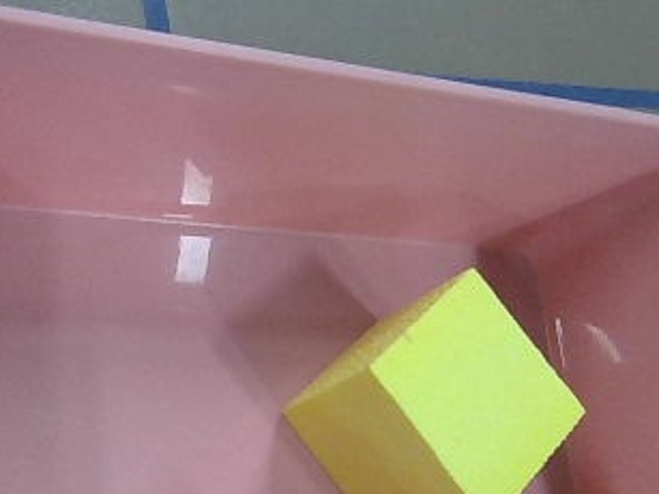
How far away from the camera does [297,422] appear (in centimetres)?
34.7

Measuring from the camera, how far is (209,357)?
346 millimetres

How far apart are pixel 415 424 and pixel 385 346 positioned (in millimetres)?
26

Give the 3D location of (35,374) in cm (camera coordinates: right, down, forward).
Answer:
(-9.5, 4.1, 31.4)

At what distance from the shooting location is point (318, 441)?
1.127 ft

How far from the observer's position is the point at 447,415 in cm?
31.5

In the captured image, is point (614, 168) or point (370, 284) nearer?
point (614, 168)

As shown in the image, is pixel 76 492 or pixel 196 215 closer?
pixel 76 492

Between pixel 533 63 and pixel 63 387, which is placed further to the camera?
pixel 533 63

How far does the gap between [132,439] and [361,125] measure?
126mm

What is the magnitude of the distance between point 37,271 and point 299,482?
116 millimetres

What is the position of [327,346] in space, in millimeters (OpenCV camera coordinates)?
(-1, 37, 371)

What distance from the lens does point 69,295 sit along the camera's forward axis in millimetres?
329

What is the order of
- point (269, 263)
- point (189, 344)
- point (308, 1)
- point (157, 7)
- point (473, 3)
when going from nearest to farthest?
point (189, 344), point (269, 263), point (157, 7), point (308, 1), point (473, 3)

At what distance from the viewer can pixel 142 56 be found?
0.842 ft

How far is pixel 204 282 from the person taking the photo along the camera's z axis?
13.98 inches

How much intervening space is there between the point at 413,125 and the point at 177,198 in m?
0.085

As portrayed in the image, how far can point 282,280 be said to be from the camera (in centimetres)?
37.2

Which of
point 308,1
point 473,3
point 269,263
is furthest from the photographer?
point 473,3

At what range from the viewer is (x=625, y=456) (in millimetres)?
382

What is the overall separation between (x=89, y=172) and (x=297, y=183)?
7.2 centimetres

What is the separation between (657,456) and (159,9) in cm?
25.4

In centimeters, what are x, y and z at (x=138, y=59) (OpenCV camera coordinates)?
(-5.0, -4.9, 25.7)
